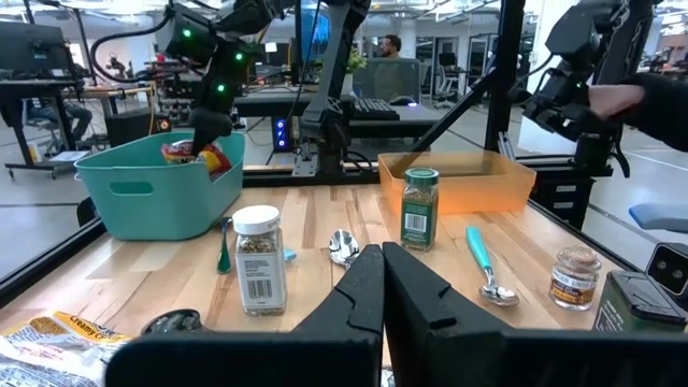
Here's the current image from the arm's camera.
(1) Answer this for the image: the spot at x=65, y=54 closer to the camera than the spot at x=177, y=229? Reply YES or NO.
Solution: NO
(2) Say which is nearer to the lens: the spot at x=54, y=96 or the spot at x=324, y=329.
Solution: The spot at x=324, y=329 is nearer.
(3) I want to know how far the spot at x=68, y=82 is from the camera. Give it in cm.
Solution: The depth is 354.8 cm.
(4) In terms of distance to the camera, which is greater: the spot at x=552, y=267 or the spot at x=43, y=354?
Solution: It would be the spot at x=552, y=267.
